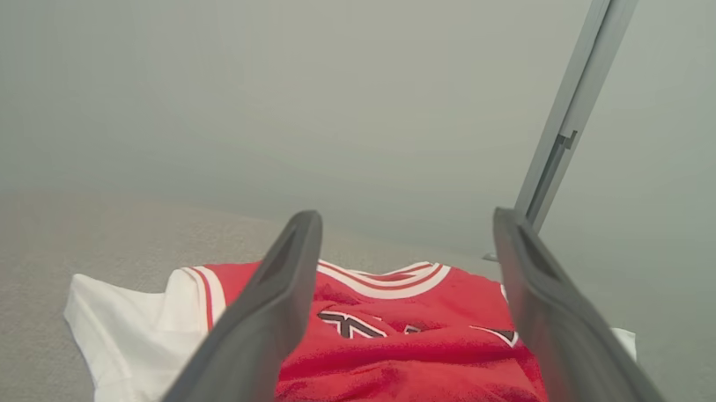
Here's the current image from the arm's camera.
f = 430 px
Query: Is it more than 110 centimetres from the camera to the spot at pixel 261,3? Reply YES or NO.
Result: NO
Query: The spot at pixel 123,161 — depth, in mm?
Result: 729 millimetres from the camera.
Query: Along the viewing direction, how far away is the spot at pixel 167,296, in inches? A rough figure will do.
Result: Around 13 inches.
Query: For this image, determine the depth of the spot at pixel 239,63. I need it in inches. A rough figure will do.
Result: The camera is 26 inches from the spot at pixel 239,63.
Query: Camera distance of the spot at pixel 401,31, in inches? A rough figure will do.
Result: It's 25 inches away.
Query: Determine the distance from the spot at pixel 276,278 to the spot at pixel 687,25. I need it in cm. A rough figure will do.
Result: About 83 centimetres.
